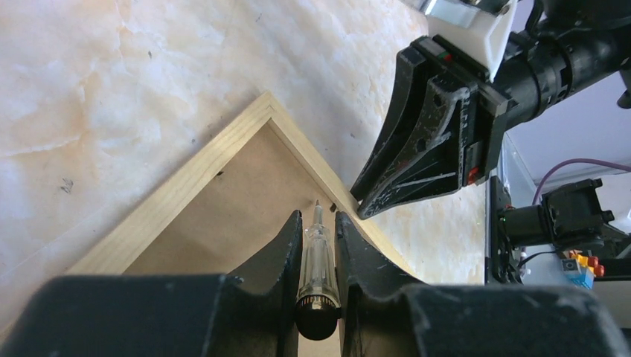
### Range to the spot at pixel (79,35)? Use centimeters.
15.9 centimeters.

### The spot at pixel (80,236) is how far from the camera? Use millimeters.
138 millimeters.

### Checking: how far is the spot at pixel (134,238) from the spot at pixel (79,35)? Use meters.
0.107 meters.

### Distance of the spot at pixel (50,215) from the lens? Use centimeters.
13.3 centimeters.

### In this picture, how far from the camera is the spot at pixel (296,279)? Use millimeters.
109 millimeters.

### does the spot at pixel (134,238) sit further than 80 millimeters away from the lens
Yes.

